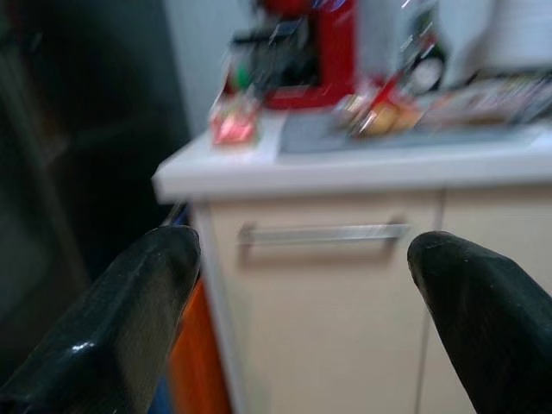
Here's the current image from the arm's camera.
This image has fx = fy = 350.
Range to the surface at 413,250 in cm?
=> 10.0 centimetres.
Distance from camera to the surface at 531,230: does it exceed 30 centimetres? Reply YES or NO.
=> YES.
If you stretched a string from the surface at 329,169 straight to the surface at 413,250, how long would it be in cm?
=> 28.9 centimetres.
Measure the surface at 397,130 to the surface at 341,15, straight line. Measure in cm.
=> 34.1 centimetres.
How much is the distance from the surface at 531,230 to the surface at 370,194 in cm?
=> 21.0 centimetres.
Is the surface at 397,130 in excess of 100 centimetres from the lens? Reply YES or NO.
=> NO.
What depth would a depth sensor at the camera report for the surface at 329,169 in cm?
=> 38.4 centimetres.
